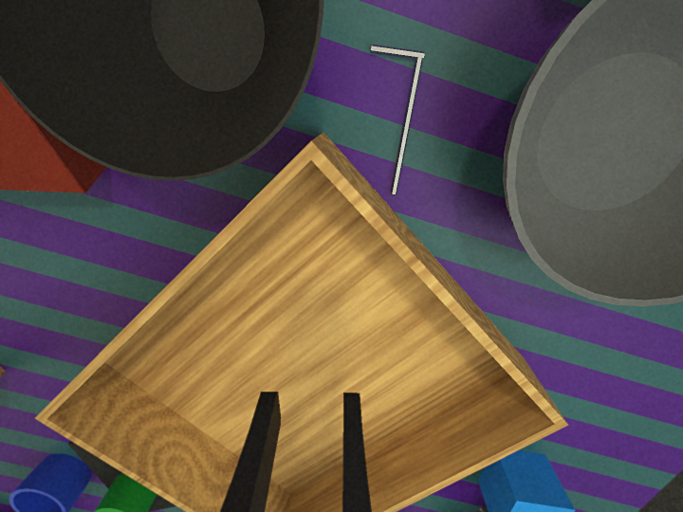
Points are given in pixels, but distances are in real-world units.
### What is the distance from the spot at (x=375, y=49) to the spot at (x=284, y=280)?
Roughly 4.6 in.

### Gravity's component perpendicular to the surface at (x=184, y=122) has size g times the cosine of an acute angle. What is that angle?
Roughly 59°.

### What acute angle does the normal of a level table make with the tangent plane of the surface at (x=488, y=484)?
Roughly 0°.

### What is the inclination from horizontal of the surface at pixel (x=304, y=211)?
Roughly 0°.

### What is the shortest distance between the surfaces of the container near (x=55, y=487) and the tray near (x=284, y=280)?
Roughly 3.8 in.

